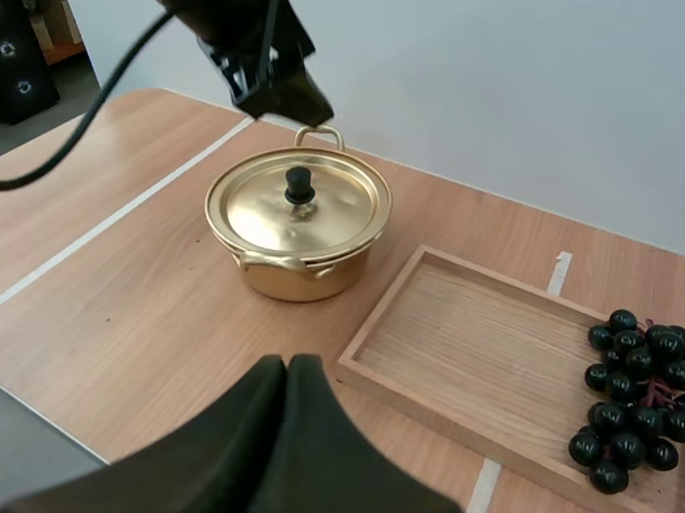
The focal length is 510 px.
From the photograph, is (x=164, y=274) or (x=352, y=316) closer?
(x=352, y=316)

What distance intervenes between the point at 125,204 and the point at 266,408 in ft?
1.792

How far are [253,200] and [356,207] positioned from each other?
95 mm

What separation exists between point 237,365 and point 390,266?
7.04 inches

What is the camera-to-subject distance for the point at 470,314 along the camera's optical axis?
1.483 ft

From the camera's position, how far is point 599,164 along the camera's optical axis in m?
0.507

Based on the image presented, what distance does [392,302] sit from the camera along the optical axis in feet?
1.470

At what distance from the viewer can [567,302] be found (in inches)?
17.40

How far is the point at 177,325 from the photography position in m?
0.453

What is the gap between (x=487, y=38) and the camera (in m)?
0.484

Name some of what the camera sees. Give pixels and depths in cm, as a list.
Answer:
- wooden tray (502, 359): 41.9 cm

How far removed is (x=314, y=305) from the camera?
470mm

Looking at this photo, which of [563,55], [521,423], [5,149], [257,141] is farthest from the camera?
[5,149]

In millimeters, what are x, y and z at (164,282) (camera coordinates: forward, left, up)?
(490, 171, -24)

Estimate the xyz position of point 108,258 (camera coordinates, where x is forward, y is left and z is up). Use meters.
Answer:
(0.513, 0.237, -0.002)

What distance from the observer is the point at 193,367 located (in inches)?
16.59

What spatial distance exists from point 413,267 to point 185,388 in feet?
0.732

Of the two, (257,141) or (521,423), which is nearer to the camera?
(521,423)
